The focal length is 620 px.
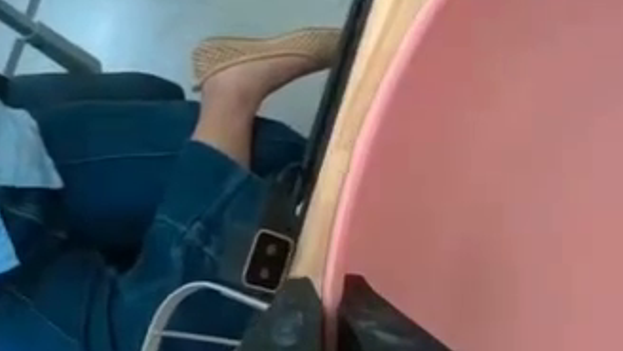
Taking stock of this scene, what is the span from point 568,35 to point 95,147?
2.604ft

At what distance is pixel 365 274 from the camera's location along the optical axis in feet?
0.369

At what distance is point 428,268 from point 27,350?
0.717m

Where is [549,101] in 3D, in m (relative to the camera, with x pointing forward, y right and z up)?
(0.130, 0.048, 0.015)

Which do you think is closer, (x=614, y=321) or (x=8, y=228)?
(x=614, y=321)

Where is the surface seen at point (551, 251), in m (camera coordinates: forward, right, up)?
(0.134, 0.051, -0.016)

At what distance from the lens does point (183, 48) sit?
6.349ft

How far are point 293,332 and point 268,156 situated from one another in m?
0.672

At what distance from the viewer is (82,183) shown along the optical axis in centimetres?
82.7

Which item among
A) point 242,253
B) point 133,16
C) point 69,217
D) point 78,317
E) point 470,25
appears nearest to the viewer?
point 470,25

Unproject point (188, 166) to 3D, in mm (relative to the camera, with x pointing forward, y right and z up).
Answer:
(718, -145, 11)

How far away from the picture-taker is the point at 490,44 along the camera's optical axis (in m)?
0.121

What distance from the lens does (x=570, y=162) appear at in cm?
13.4

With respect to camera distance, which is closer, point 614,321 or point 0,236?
point 614,321

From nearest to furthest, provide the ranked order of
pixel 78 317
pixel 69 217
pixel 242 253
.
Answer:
pixel 242 253 → pixel 78 317 → pixel 69 217

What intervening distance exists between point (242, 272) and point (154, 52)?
1.705m

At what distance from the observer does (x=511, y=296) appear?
13.1cm

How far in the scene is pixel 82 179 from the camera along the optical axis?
2.715 feet

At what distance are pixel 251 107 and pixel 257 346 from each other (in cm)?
66.6

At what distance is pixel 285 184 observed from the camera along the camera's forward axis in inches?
19.05

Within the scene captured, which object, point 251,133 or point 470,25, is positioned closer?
point 470,25

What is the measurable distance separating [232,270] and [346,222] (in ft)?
1.151

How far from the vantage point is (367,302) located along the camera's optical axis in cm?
9.3
